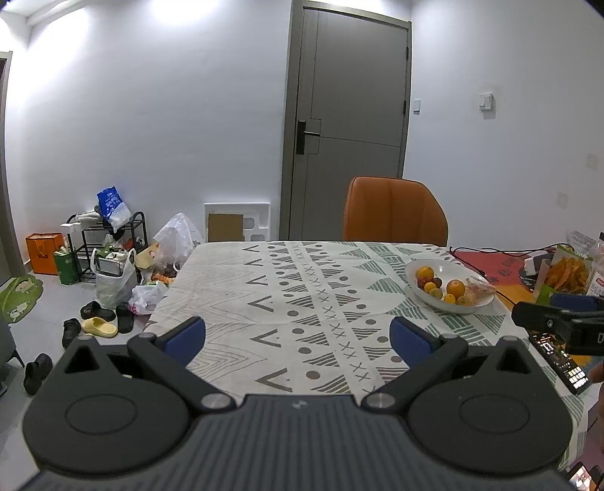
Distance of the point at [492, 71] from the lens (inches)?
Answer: 35.0 inches
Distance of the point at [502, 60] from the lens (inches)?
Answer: 31.5 inches
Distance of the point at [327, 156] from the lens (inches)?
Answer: 72.2 inches
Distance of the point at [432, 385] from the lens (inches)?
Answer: 2.5 inches
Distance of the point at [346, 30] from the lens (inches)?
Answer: 58.4 inches
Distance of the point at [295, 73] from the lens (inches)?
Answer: 62.3 inches
